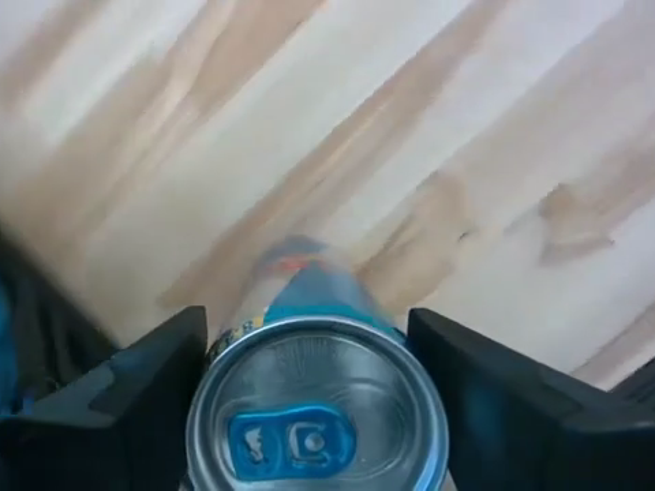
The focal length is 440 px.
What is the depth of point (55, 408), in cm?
6.1
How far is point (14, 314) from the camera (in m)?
0.193
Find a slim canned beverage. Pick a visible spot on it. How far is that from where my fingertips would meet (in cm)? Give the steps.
Where the fingertips would meet: pixel (308, 327), depth ≈ 11.0 cm
Slim canned beverage: pixel (315, 416), depth ≈ 8.0 cm
Ahead = object depth − fingertip depth = 8.0 − 11.0 = -3.0 cm
Right of the fingertips ≈ -0.1 cm
Down from the fingertips ≈ 1.1 cm
Straight-line distance = √(ahead² + right² + down²) = √((-3.0)² + (-0.1)² + 1.1²) = 3.2 cm
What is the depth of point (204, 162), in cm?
20.8
